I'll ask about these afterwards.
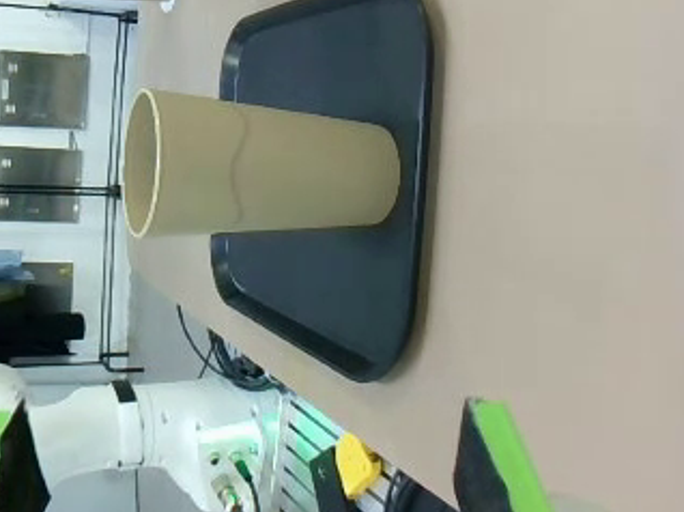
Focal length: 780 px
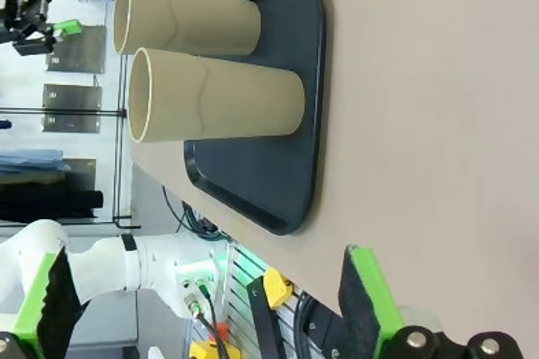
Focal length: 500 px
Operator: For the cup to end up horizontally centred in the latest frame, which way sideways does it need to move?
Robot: Right.
